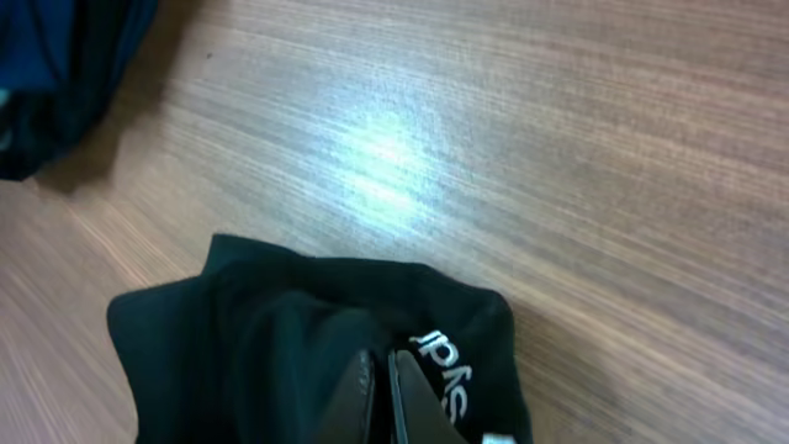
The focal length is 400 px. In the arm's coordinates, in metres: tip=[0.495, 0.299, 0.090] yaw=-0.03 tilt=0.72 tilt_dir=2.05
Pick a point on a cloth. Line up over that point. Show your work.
Cloth: pixel (53, 117)
Spot straight below the gripper: (468, 335)
Error right in the picture ≈ -0.308 m
Error up in the picture ≈ 0.148 m
Picture right, in the arm's axes = (cos(yaw), sin(yaw)) = (cos(-0.03), sin(-0.03)) = (1.000, -0.030)
Picture up, in the arm's axes = (-sin(yaw), cos(yaw)) = (0.030, 1.000)
Move = error right · picture right + error up · picture up = -0.308 · (1.000, -0.030) + 0.148 · (0.030, 1.000) = (-0.304, 0.157) m
Target = tip + move = (0.495, 0.299) + (-0.304, 0.157) = (0.191, 0.456) m
Length of the move = √((-0.304)² + 0.157²) = 0.342 m
Lined up already (within 0.02 m)? 0.342 ≥ 0.02, so no
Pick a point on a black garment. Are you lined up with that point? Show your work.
Black garment: pixel (239, 339)
Spot straight below the gripper: (468, 335)
Error right in the picture ≈ -0.115 m
Error up in the picture ≈ -0.006 m
Picture right, in the arm's axes = (cos(yaw), sin(yaw)) = (cos(-0.03), sin(-0.03)) = (1.000, -0.030)
Picture up, in the arm's axes = (-sin(yaw), cos(yaw)) = (0.030, 1.000)
Move = error right · picture right + error up · picture up = -0.115 · (1.000, -0.030) + (-0.006) · (0.030, 1.000) = (-0.115, -0.003) m
Target = tip + move = (0.495, 0.299) + (-0.115, -0.003) = (0.380, 0.296) m
Length of the move = √((-0.115)² + (-0.003)²) = 0.115 m
Lined up (within 0.02 m)? 0.115 ≥ 0.02, so no
